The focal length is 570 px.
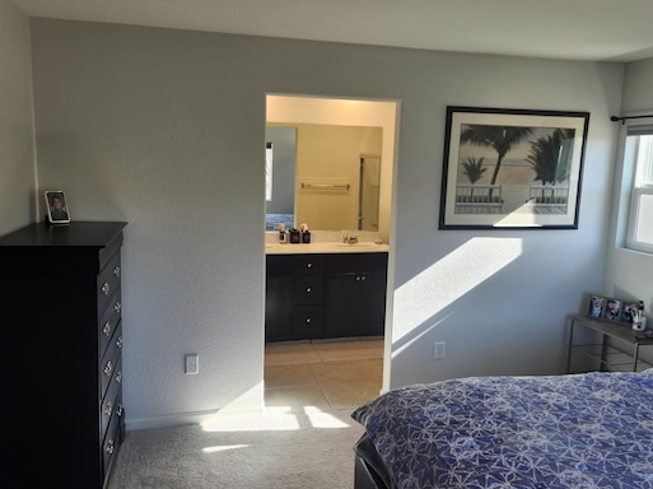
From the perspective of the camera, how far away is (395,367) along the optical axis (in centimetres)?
388

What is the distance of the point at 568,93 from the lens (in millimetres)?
3865

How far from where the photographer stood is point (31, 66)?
3070mm

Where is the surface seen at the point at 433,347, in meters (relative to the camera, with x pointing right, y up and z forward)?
(0.75, -0.71, 3.93)

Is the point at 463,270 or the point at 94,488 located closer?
the point at 94,488

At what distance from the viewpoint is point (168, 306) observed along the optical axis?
343cm

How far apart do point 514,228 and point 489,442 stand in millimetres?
2206

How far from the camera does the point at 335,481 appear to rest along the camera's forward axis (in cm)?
296

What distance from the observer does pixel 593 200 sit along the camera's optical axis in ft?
13.2

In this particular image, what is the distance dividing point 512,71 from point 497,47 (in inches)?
13.4

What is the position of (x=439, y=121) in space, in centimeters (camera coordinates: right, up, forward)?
(74, 80, 370)

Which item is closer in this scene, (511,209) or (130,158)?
(130,158)

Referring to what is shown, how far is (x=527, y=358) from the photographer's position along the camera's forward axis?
413 cm

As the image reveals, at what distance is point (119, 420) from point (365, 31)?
2.57m

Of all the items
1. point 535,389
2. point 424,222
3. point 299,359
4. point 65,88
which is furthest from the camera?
point 299,359

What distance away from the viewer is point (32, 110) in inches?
122

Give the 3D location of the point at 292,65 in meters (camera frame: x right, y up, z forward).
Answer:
(-0.21, 1.07, 3.41)

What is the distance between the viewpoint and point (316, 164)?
212 inches

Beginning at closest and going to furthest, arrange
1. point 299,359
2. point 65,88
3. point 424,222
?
point 65,88 < point 424,222 < point 299,359

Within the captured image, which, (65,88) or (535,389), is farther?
(65,88)

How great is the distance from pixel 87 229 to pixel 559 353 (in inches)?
131

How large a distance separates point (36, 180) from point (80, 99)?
51cm

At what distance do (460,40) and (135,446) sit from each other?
119 inches
